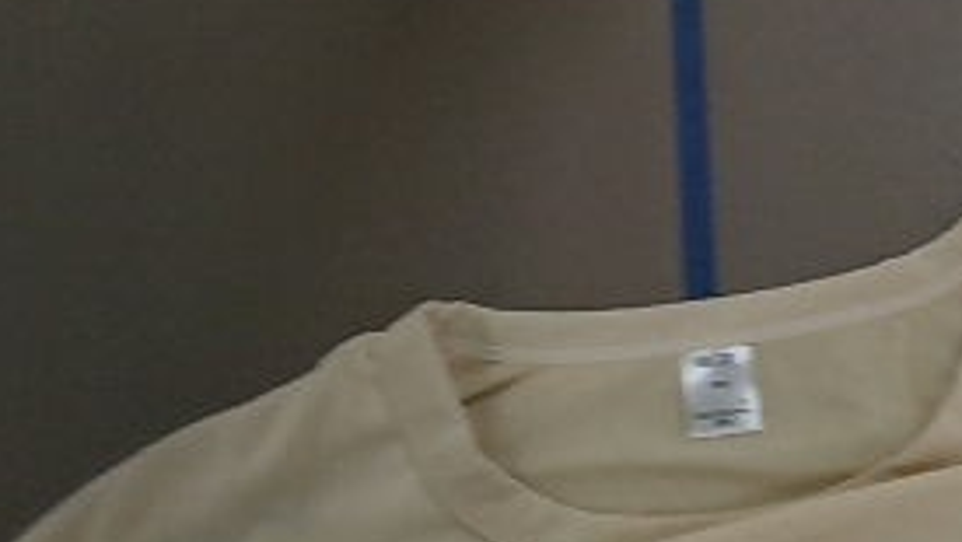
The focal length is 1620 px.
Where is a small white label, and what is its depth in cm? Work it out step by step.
Pixel: (715, 375)
Edges: (716, 347), (725, 434)
Size in the image = √((725 - 716)² + (434 - 347)²) = 87 px
Actual size ≈ 2.5 cm
Distance from the camera = focal length · actual size / size in the image = 1620 · 2.5 / 87 = 46.6 cm
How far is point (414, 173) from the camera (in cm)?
49.6
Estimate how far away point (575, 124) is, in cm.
49.8
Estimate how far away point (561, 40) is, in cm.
51.0
